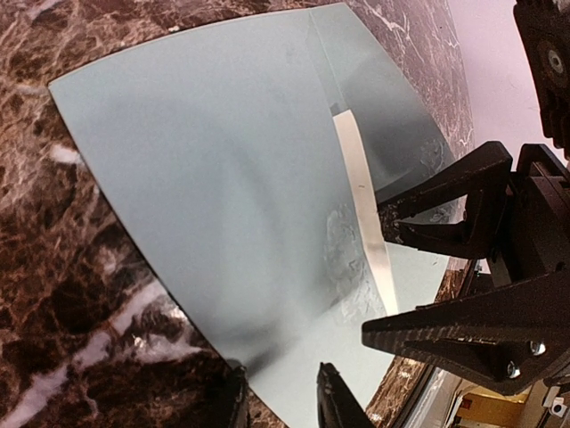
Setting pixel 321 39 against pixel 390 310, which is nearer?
pixel 321 39

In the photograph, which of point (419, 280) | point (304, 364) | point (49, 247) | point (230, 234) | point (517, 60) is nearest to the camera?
point (49, 247)

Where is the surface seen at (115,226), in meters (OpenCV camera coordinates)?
(-0.038, 0.003, 0.065)

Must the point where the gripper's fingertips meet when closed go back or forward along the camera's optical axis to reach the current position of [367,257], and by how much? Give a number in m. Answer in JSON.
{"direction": "forward", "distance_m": 0.056}

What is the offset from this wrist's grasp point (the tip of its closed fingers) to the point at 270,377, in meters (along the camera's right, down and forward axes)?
(-0.005, 0.006, 0.009)

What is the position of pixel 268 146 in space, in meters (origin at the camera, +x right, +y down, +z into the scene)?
(-0.003, -0.022, 0.098)

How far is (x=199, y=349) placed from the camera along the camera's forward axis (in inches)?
3.25

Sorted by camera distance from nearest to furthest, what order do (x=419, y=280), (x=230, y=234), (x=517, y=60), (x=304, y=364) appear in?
(x=230, y=234) → (x=304, y=364) → (x=419, y=280) → (x=517, y=60)

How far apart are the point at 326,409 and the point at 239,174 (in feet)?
0.25

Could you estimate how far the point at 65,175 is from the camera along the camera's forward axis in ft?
0.18

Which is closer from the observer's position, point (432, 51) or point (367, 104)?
point (367, 104)

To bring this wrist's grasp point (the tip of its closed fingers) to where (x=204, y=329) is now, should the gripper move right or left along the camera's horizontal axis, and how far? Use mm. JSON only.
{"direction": "left", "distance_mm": 24}

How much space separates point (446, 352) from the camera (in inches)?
3.86

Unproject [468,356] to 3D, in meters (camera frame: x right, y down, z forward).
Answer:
(0.076, 0.056, 0.097)

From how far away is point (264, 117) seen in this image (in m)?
0.10

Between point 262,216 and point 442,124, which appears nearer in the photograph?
point 262,216

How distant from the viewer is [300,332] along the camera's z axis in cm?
11.3

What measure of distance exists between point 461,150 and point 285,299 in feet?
1.31

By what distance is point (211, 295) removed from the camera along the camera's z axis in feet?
0.27

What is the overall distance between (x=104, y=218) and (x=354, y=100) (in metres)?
0.12

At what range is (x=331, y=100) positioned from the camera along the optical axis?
0.407 feet

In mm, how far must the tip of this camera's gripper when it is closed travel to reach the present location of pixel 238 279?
38

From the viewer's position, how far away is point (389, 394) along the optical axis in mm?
206

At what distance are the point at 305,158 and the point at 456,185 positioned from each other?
0.237ft

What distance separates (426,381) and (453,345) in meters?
0.27

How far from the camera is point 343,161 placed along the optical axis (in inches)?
5.09

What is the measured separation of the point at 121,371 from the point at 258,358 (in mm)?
48
